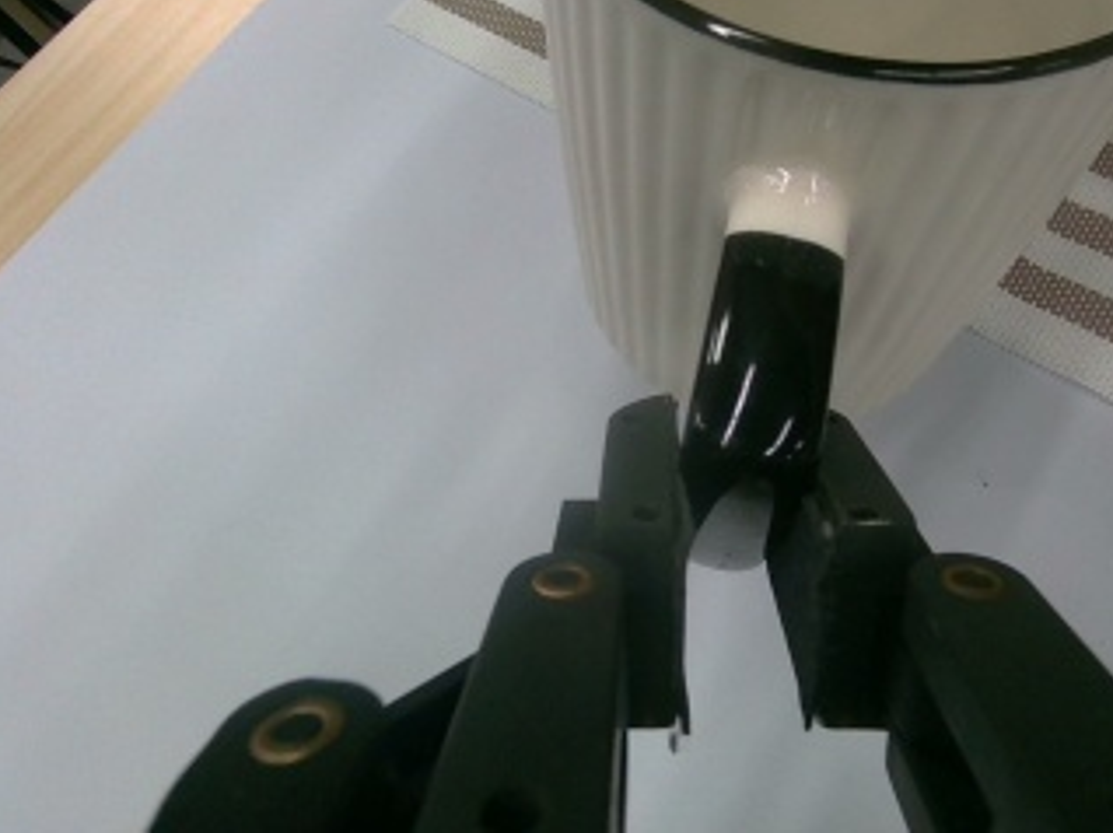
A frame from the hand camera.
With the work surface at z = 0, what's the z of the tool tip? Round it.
The drop is 8 centimeters.

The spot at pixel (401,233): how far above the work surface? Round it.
Its height is 0 centimeters.

